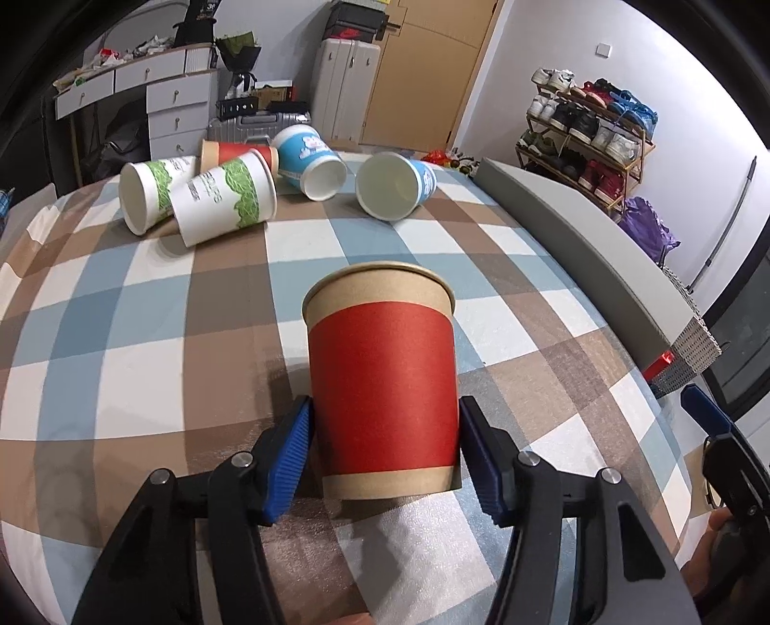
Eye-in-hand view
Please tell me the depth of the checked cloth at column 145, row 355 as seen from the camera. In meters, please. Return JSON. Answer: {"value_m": 0.137}
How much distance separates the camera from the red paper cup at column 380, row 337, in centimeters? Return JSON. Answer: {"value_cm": 10.0}
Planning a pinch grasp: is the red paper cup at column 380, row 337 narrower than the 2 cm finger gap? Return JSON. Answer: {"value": false}
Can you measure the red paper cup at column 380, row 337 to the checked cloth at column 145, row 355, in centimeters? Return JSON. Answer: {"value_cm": 15.0}
